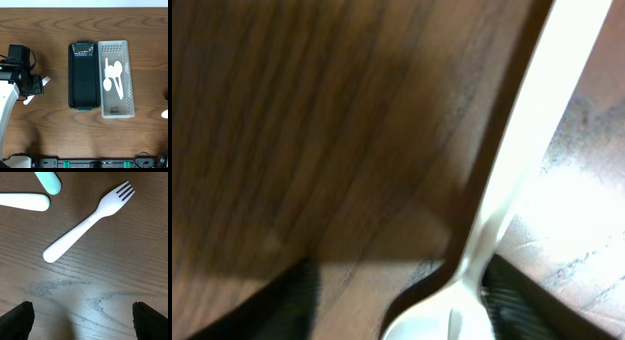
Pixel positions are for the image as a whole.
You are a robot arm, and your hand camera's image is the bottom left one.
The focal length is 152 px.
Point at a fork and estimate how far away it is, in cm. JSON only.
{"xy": [87, 223], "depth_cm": 21.6}
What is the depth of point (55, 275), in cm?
24.1
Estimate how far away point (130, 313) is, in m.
0.254
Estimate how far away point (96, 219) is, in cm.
21.3
